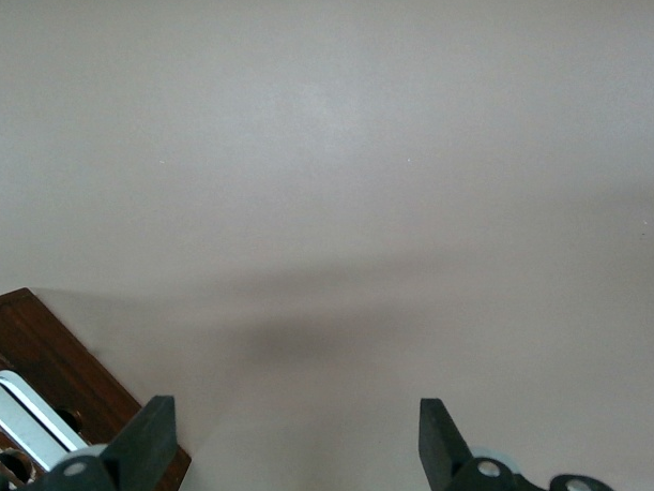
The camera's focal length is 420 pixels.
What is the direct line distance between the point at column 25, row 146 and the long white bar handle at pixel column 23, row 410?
About 336 mm.
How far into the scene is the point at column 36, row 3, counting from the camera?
About 517 mm.
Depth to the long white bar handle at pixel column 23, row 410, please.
About 446 mm.
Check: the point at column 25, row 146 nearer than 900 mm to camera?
Yes.
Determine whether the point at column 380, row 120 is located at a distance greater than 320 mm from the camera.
Yes.
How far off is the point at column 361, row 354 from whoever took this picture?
About 622 mm.
